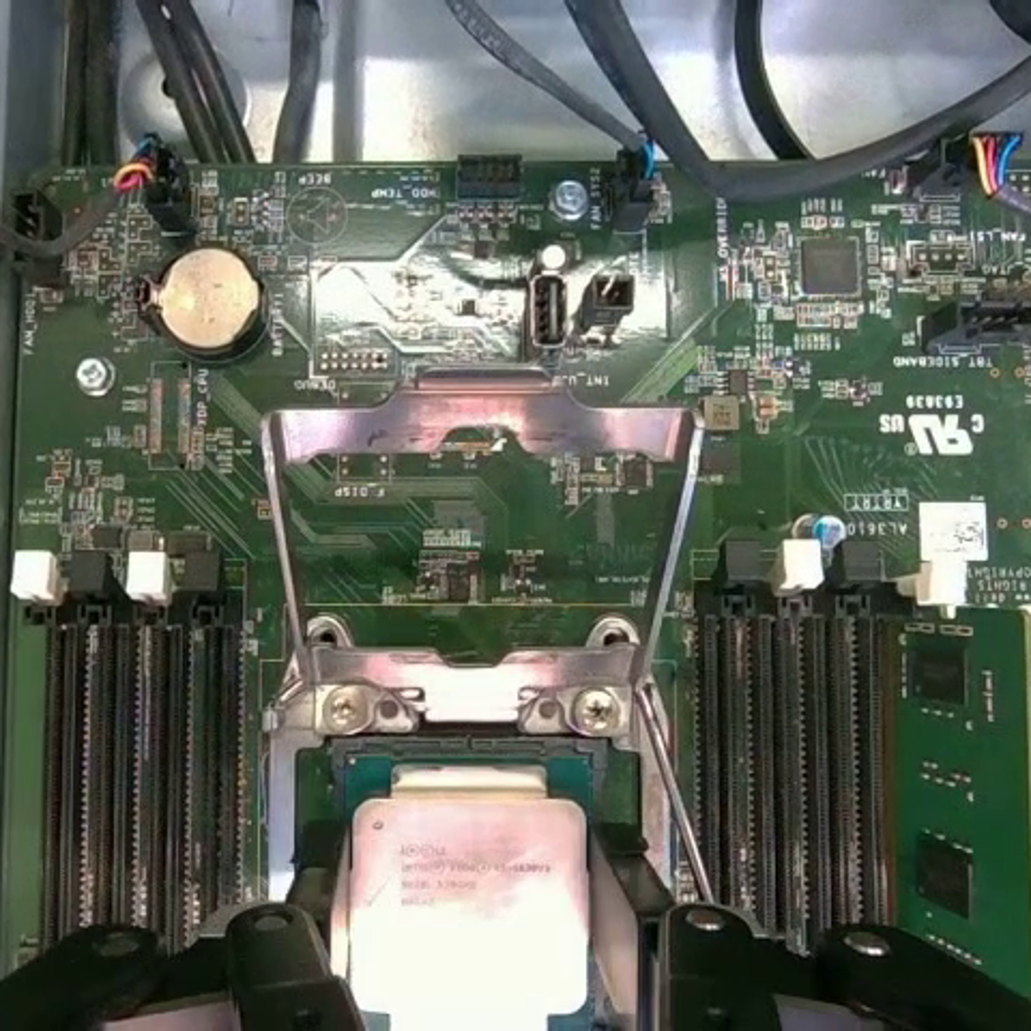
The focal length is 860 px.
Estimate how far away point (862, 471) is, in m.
0.165
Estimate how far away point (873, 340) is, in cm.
16.7
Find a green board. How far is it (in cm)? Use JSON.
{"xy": [473, 548], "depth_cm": 16.6}
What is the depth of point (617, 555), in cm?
16.5
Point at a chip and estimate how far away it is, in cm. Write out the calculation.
Position in the image: (832, 269)
Edges: (802, 267), (860, 267)
Size in pixels = 860 − 802 = 58 px
Real size ≈ 1.1 cm
Depth = focal length × real size / size in pixels = 860 × 1.1 / 58 = 16.3 cm
